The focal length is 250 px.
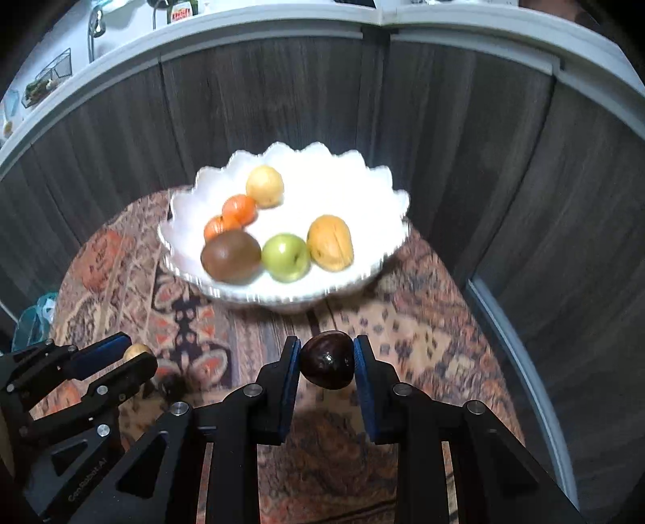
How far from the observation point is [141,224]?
0.336 metres

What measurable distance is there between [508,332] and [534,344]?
50mm

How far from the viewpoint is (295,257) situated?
0.238m

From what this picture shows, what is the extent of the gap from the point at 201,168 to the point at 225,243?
361mm

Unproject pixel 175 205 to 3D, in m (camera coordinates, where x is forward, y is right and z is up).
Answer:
(0.262, -0.189, 0.092)

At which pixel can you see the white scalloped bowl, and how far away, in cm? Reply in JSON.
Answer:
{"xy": [193, 193], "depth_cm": 28.9}

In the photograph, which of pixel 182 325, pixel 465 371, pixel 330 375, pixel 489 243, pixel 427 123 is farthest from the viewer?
pixel 427 123

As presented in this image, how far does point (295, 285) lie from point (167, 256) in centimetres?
13.5

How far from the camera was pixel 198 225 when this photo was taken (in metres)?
0.286

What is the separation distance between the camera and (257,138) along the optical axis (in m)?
0.454

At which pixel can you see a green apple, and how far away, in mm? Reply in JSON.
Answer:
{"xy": [286, 256], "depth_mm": 235}

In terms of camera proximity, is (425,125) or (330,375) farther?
(425,125)

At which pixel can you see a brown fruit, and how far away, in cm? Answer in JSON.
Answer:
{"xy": [230, 256], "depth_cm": 22.5}

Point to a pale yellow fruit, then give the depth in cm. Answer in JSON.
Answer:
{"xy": [264, 186], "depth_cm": 30.8}

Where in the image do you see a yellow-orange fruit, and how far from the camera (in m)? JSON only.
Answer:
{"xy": [331, 242], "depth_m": 0.254}

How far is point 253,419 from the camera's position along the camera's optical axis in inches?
2.54

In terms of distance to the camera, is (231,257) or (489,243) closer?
(231,257)

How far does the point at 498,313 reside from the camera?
30.4cm

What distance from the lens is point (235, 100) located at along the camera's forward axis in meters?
0.373

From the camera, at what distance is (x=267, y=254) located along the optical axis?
0.783 ft

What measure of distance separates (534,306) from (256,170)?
0.415 m

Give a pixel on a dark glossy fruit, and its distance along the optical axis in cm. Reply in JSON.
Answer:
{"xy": [327, 359], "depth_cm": 10.2}

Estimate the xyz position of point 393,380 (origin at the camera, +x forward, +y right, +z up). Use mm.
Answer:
(82, 24, -37)
